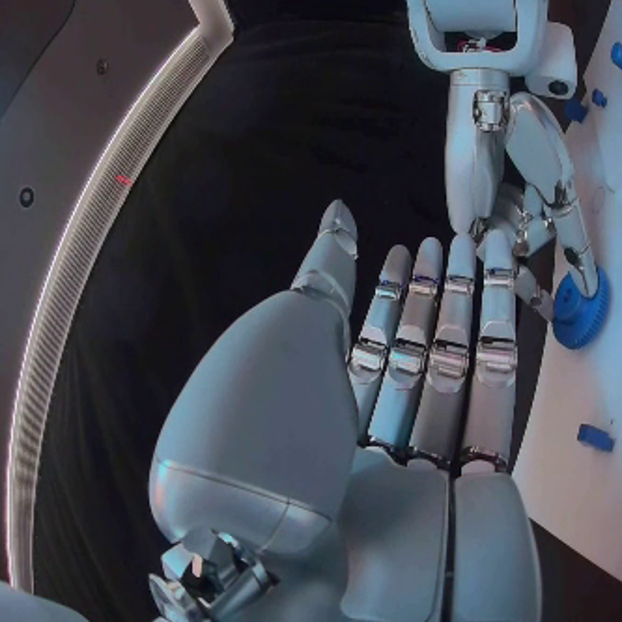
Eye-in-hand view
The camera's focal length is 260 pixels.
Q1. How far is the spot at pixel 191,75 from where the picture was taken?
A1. I'd estimate 103.7 centimetres.

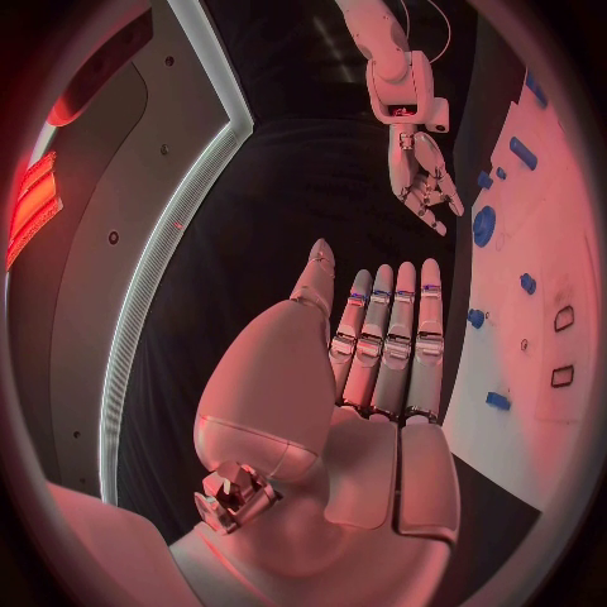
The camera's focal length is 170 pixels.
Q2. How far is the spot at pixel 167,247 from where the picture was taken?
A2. I'd estimate 92.1 centimetres.

